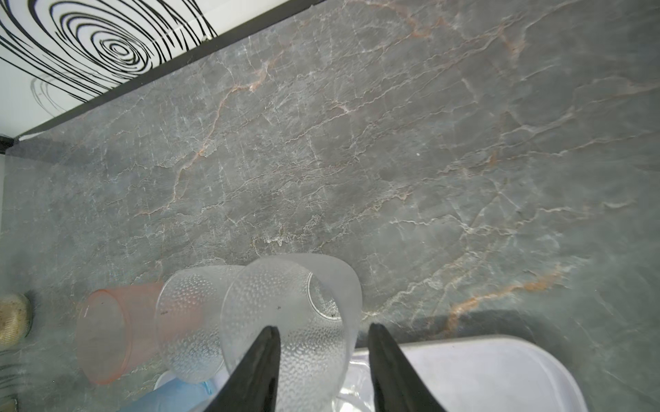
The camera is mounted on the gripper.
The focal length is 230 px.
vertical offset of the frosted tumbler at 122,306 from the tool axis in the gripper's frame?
The up/down offset of the frosted tumbler at 122,306 from the tool axis, in the tool frame, is 73 mm down.

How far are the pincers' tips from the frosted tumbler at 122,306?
The fingertips are 199 mm from the frosted tumbler at 122,306.

